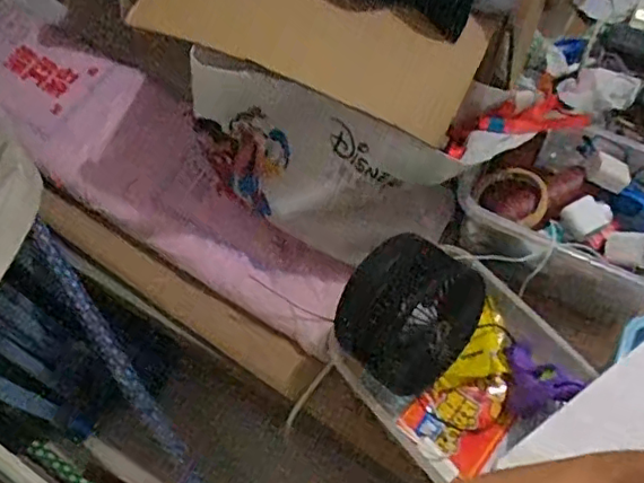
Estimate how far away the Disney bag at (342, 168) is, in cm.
76.1
